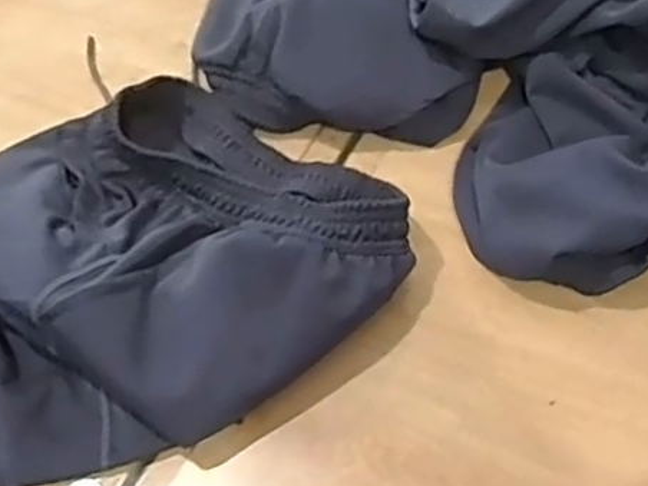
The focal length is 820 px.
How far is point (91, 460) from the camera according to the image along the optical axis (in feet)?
1.734

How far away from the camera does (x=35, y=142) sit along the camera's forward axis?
670 millimetres

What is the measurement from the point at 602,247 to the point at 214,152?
301 mm

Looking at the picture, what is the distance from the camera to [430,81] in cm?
63.2

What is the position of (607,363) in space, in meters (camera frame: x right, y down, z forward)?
(0.190, 0.080, 0.520)

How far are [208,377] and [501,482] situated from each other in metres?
0.193

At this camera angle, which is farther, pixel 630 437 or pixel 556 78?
pixel 556 78

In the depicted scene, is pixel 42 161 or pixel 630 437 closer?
pixel 630 437

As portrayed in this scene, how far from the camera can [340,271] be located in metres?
0.536

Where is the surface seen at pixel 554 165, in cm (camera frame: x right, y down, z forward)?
(16.1, -5.4, 55.2)

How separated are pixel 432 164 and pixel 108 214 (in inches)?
9.57

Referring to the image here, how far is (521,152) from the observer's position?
61.3 cm

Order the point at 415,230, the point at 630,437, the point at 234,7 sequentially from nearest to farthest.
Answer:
1. the point at 630,437
2. the point at 415,230
3. the point at 234,7

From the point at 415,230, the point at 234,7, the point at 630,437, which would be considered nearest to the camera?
the point at 630,437

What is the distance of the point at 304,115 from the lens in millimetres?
657

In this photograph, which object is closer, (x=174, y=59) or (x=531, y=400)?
(x=531, y=400)

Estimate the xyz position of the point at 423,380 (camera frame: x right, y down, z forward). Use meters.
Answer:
(0.068, 0.092, 0.534)

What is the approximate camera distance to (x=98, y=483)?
1.709 feet

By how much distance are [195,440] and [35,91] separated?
0.364m

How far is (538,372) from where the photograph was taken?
525 mm

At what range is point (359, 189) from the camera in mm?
602

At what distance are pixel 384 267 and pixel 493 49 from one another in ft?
0.684
